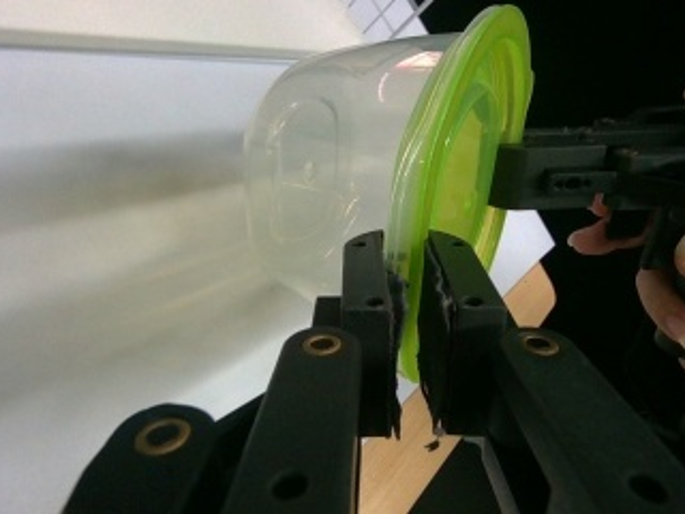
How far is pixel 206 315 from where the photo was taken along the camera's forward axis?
207 millimetres

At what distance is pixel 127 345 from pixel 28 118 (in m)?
0.101

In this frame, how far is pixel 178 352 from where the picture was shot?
7.58 inches

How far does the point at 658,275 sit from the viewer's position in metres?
0.209

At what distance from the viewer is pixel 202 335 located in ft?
0.665

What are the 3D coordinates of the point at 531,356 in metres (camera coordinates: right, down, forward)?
(0.028, 0.015, 0.068)

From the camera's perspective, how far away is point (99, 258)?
188mm

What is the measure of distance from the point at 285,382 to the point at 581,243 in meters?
0.188

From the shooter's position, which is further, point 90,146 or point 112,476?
point 90,146

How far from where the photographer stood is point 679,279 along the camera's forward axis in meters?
0.204

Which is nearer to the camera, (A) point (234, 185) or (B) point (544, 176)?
(B) point (544, 176)

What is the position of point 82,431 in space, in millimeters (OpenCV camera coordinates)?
(-88, 59, 160)

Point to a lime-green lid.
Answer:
[461, 138]

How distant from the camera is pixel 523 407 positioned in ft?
0.200

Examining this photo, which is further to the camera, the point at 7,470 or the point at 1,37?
the point at 1,37

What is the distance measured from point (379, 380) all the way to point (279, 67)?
286 millimetres

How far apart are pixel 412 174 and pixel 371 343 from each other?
43 mm

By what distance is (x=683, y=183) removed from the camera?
0.497 feet
